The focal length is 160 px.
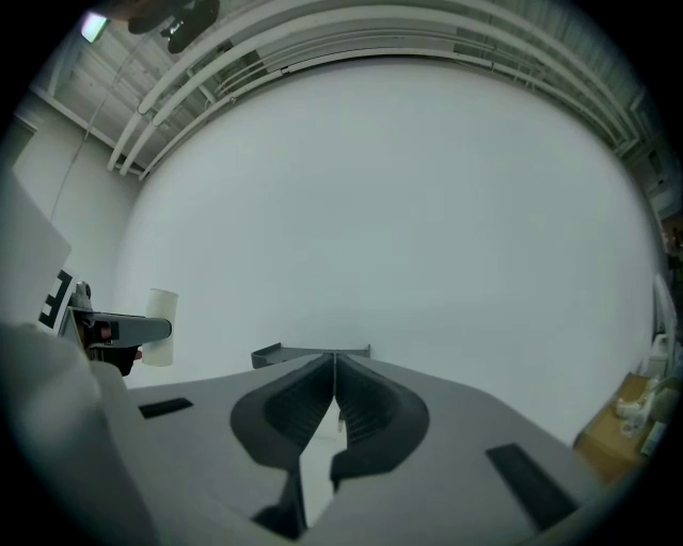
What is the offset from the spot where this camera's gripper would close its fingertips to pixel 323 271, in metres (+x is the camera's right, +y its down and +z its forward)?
(-0.025, -0.056, 0.188)

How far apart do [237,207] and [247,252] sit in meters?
0.147

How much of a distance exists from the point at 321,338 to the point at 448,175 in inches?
16.77

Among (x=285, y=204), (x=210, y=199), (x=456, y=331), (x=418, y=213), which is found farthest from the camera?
(x=210, y=199)

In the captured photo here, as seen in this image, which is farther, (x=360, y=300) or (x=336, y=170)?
(x=336, y=170)

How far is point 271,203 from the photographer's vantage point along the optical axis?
0.348 m

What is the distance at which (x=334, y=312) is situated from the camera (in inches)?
10.97

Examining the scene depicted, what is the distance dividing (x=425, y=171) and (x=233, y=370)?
61.8 centimetres

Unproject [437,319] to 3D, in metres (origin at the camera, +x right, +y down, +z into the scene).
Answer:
(0.163, 0.079, 0.245)

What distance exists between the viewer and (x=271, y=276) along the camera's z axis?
314 mm

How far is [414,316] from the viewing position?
253 mm

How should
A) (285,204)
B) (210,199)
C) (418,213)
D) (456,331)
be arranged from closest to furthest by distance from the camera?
(456,331) → (418,213) → (285,204) → (210,199)

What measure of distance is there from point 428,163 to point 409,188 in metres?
0.092

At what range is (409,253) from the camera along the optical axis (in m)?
0.272

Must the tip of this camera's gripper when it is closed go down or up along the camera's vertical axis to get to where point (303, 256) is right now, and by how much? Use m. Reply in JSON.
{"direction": "up", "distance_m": 0.085}

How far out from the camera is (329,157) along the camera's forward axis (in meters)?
0.344

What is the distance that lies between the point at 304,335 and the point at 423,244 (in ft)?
0.890

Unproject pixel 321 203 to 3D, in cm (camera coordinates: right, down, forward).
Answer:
(-4.1, -14.6, 32.0)

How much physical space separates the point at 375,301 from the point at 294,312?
151 mm

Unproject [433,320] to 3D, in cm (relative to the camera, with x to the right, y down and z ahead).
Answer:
(15.7, 8.1, 24.6)

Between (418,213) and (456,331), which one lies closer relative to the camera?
(456,331)

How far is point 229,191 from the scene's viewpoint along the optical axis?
0.398 meters

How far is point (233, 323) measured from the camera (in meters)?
0.314

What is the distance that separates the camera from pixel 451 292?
24.7 centimetres

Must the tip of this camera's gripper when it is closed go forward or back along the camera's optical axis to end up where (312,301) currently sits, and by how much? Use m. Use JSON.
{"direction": "forward", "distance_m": 0.183}

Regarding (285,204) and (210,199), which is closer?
(285,204)

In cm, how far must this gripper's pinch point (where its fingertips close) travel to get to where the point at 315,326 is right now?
18.4
